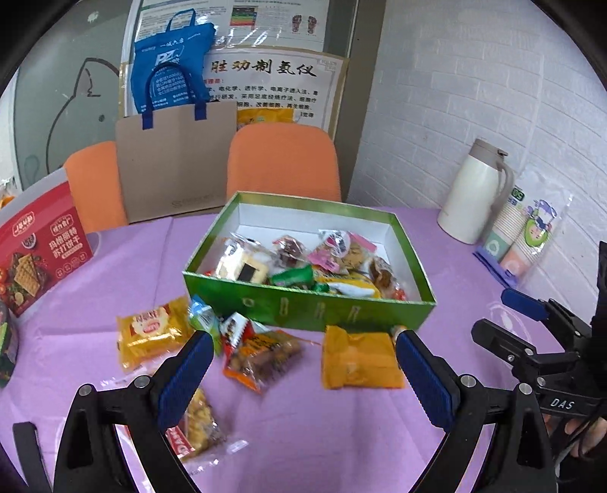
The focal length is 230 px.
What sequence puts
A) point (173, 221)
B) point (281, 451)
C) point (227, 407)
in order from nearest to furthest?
point (281, 451) → point (227, 407) → point (173, 221)

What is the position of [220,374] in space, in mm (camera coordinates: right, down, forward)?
(-85, 113, 208)

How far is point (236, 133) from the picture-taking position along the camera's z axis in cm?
57.1

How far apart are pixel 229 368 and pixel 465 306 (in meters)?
0.36

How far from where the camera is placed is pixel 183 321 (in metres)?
0.21

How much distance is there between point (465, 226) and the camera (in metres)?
0.45

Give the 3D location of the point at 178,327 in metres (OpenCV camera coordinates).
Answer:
(-0.125, 0.063, 0.201)

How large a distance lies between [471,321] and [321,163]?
0.61m

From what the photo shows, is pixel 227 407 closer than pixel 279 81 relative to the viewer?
Yes

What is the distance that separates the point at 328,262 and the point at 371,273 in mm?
74

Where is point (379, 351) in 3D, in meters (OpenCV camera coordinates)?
(0.078, 0.092, 0.225)

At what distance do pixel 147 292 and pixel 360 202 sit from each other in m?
0.99

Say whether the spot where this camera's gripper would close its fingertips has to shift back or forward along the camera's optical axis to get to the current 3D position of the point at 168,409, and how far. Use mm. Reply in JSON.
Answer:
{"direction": "back", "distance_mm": 73}

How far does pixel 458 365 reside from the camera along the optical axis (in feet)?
0.78

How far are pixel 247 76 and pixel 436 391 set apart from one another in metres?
1.01

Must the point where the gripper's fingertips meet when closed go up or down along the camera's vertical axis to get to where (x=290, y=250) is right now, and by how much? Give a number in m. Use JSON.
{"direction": "up", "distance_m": 0.053}

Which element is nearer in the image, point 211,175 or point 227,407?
point 227,407

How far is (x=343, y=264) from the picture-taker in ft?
0.92

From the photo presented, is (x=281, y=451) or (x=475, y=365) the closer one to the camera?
(x=281, y=451)

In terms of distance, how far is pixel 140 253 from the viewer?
1.034 ft

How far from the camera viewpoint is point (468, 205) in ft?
1.41

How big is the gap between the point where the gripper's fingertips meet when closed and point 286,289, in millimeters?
87

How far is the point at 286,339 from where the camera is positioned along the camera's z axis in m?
0.21

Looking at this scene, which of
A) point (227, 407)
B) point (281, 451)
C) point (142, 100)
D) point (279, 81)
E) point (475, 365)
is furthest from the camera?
point (279, 81)

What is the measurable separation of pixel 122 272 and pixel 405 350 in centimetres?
37.5

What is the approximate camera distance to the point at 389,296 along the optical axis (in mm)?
288

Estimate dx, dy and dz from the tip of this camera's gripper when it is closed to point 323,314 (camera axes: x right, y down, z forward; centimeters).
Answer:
(1.9, 1.7, 10.6)
